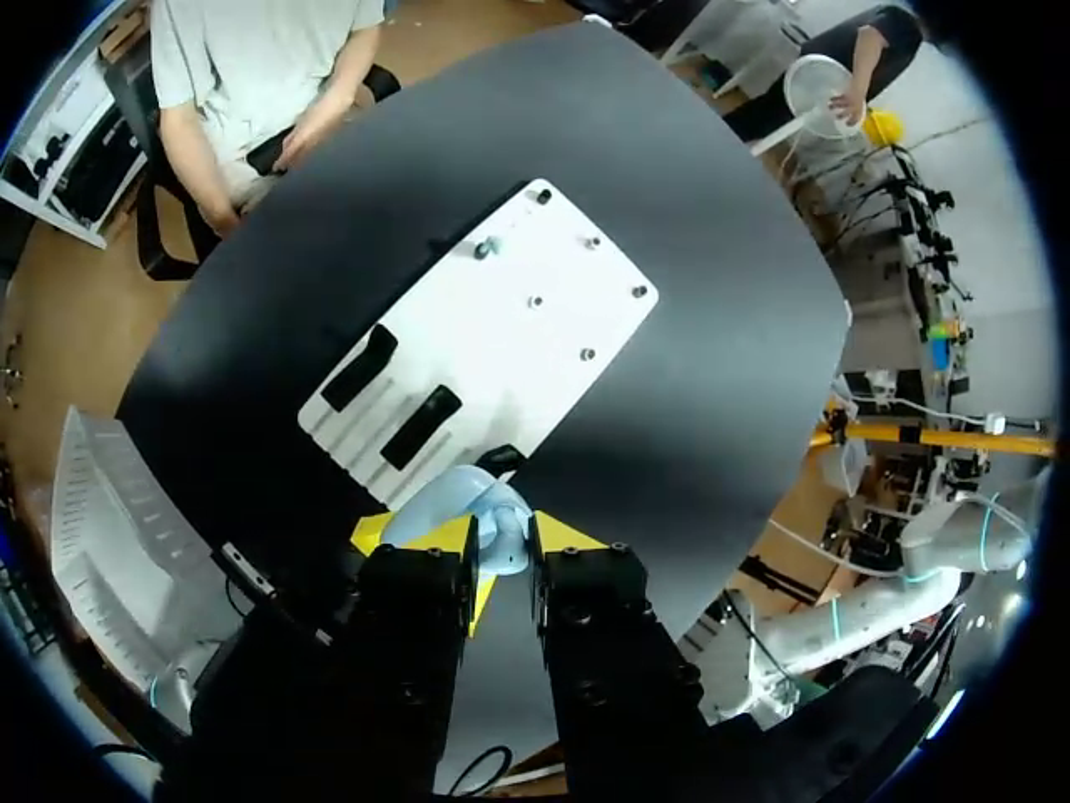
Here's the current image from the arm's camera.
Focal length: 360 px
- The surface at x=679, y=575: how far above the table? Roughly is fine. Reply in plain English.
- Relative to the table, the height of the surface at x=679, y=575 is 0 cm.
